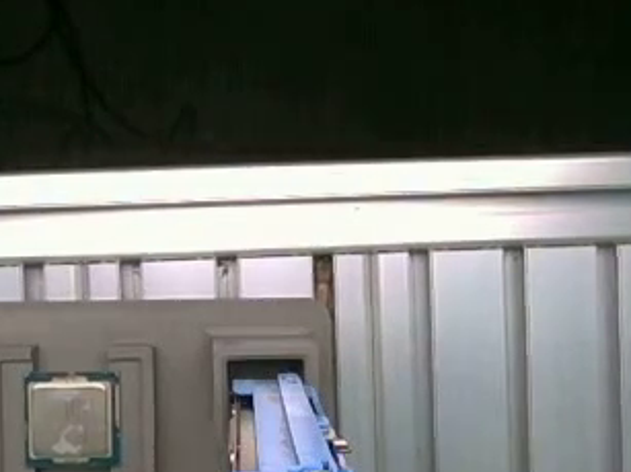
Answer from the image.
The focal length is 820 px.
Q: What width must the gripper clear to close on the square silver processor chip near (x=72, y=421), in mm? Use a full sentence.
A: The square silver processor chip near (x=72, y=421) measures 36 mm across.
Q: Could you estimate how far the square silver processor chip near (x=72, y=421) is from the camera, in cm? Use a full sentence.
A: The square silver processor chip near (x=72, y=421) appears at a camera distance of 31.5 cm.
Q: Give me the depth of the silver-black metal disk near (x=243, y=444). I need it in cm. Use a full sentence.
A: The camera sees the silver-black metal disk near (x=243, y=444) at a depth of 19.7 cm.
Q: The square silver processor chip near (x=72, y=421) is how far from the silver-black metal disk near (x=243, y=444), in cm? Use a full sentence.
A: Taking depth into account, the silver-black metal disk near (x=243, y=444) and the square silver processor chip near (x=72, y=421) are 13.7 cm apart.
